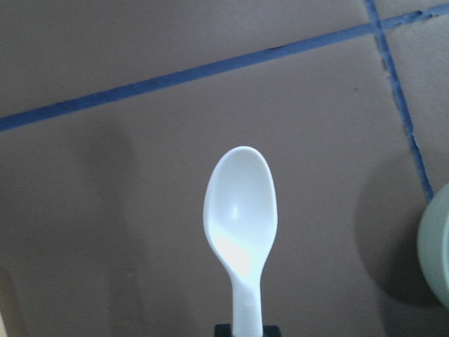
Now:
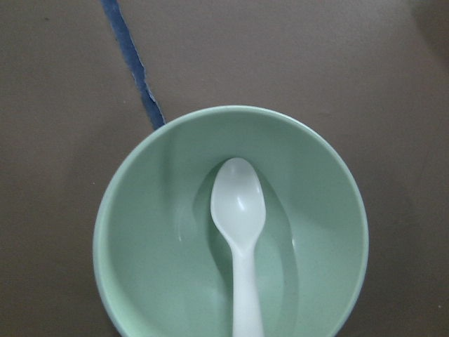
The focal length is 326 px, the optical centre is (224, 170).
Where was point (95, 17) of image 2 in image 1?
[385, 89]
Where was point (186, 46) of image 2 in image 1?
[439, 113]
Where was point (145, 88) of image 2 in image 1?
[413, 138]
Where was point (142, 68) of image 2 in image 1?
[412, 125]
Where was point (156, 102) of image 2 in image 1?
[419, 149]
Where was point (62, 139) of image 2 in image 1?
[360, 169]
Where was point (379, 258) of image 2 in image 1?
out of view
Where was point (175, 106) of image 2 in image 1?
[429, 153]
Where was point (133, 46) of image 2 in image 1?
[407, 110]
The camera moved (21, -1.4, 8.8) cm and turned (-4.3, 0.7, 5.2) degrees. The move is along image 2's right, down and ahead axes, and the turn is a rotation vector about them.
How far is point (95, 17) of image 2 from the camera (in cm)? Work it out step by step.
In image 1: (385, 89)
Lens distortion: small
With the camera's turn undone = (385, 89) rotated by (4.3, -0.7, -5.2) degrees = (375, 49)
Disparity in x = 375 - 95 = 280 px
Pixels from centre = 375 - 224 = 151 px
Depth = (focal length * move right - pixels from centre * move ahead) / disparity = (326 * 21 - 151 * 8.8) / 280 = (6846 - 1328.8) / 280 = 5517.2 / 280 = 19.7 cm
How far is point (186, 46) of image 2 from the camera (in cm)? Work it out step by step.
In image 1: (439, 113)
Lens distortion: small
With the camera's turn undone = (439, 113) rotated by (4.3, -0.7, -5.2) degrees = (430, 69)
Disparity in x = 430 - 186 = 244 px
Pixels from centre = 430 - 224 = 206 px
Depth = (focal length * move right - pixels from centre * move ahead) / disparity = (326 * 21 - 206 * 8.8) / 244 = (6846 - 1812.8) / 244 = 5033.2 / 244 = 20.6 cm
